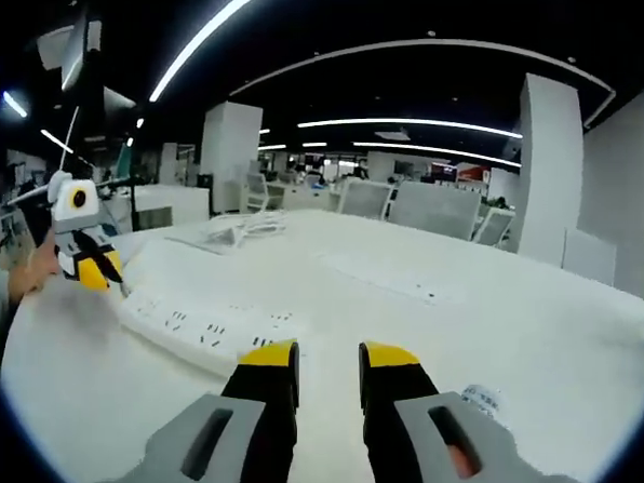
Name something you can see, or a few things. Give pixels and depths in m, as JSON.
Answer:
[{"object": "white power strip", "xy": [208, 331], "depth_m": 0.181}, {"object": "desk", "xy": [440, 344], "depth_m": 0.213}]

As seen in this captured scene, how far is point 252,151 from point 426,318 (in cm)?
478.5

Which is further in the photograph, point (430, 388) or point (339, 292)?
point (339, 292)

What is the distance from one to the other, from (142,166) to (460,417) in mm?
5894

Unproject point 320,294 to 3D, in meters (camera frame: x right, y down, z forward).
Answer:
(-0.003, 0.075, 0.316)

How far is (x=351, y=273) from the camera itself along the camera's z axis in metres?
0.399

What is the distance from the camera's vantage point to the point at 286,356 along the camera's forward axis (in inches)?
3.57

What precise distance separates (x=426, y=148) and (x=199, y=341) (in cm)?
501.1

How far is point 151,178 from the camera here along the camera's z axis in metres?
4.055

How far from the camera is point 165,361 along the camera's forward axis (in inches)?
5.88

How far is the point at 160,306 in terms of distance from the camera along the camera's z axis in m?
0.194

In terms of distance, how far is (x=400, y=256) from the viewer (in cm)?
51.2

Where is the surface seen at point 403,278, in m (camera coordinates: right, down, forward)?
(0.149, 0.067, 0.395)

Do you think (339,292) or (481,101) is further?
(481,101)

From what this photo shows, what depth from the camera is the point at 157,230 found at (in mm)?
546

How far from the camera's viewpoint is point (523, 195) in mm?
1817

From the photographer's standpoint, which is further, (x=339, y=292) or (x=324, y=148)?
(x=324, y=148)
